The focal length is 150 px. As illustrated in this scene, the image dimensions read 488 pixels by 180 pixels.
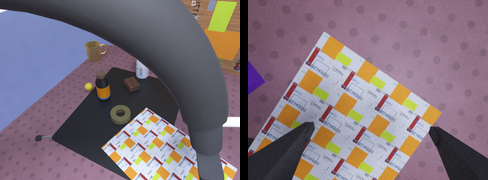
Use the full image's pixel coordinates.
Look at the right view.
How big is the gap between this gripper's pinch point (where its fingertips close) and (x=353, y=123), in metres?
0.10

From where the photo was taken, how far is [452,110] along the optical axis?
0.23 meters

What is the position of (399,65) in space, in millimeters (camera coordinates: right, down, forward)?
(47, -37, 220)

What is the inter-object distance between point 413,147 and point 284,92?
209 mm

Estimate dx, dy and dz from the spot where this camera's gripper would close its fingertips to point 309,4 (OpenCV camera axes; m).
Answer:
(-0.083, -0.151, 0.072)

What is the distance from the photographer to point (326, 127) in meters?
0.22

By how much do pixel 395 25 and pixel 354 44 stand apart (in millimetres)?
65

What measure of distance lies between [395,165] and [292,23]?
257 mm

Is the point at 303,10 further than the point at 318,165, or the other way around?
the point at 318,165

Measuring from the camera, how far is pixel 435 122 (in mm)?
232

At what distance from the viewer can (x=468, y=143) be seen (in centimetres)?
23.8

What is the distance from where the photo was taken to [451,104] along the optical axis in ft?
0.76

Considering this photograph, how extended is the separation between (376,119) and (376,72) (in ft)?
0.23

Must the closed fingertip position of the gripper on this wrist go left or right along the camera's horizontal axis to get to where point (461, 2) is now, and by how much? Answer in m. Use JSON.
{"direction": "right", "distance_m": 0.131}

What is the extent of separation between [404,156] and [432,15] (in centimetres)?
21.5

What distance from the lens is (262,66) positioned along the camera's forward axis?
0.21 metres

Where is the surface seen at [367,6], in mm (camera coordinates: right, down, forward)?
(-1, -117, 210)

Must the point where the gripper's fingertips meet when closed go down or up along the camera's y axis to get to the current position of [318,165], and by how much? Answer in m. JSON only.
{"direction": "down", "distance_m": 0.080}

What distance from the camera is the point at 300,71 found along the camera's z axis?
212 mm

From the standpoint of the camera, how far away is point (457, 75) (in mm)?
227

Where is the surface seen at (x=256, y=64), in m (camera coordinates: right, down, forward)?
(-0.156, -0.035, 0.209)

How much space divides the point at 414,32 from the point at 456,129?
0.16 metres

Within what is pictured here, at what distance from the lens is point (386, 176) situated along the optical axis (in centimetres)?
23.4
